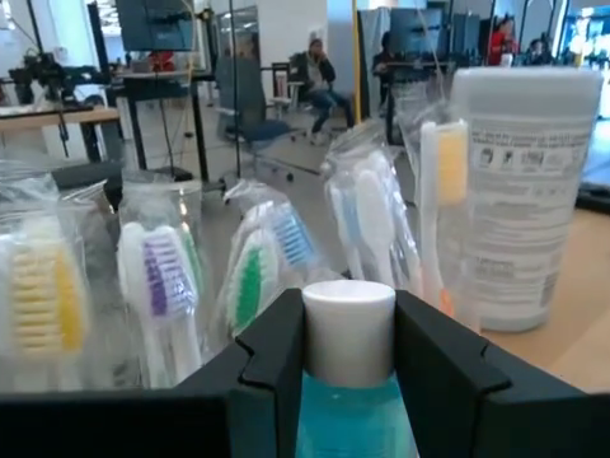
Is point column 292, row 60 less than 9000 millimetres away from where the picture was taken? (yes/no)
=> Yes.
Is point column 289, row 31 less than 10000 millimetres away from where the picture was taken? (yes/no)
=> Yes.
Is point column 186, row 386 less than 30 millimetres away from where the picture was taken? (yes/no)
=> No.
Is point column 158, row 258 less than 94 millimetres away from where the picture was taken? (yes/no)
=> No.
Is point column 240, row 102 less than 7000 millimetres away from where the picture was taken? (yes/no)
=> Yes.
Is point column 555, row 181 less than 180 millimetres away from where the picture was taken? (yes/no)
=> No.
